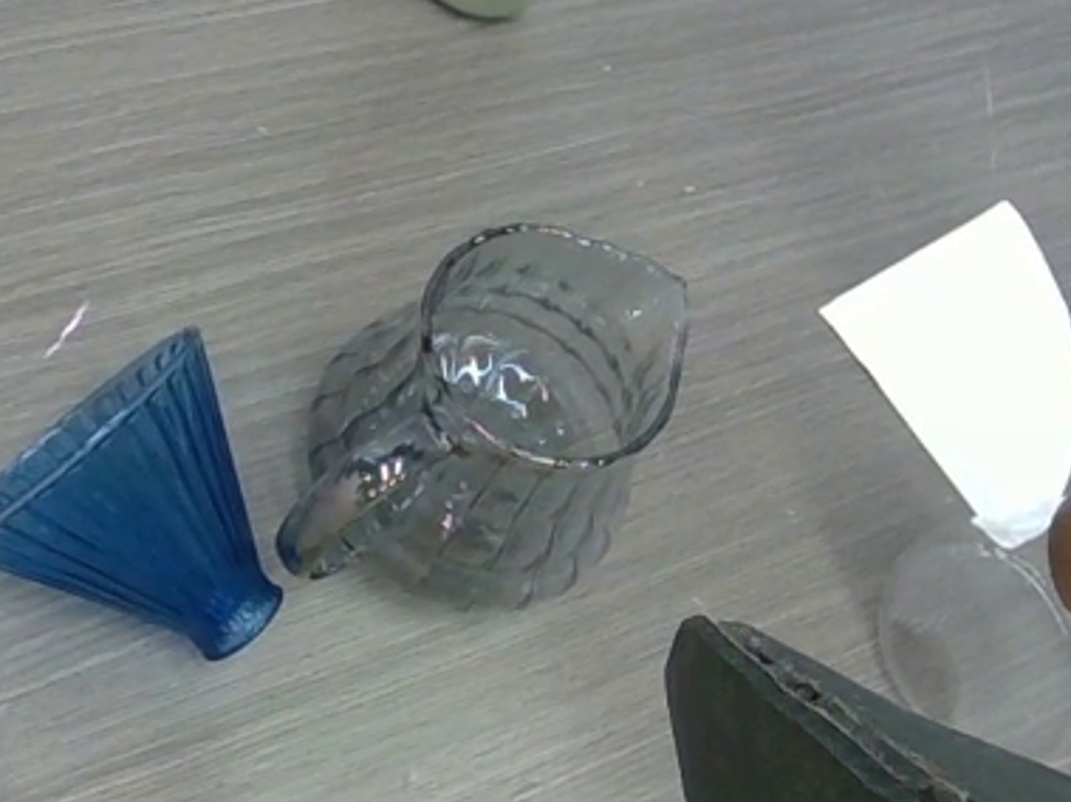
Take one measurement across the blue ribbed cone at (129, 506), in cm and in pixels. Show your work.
Physical span ≈ 8.3 cm
Endpoints: (60, 424), (244, 642)
Span in the image = √((244 - 60)² + (642 - 424)²) = 285 px
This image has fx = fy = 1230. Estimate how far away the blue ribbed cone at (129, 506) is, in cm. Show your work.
Depth = focal length × physical span / span in the image = 1230 × 8.3 / 285 = 35.8 cm
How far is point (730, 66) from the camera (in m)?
0.53
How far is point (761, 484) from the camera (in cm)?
45.1
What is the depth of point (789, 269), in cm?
49.3
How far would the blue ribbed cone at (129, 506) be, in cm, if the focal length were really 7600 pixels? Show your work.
Depth = focal length × physical span / span in the image = 7600 × 8.3 / 285 = 221.3 cm
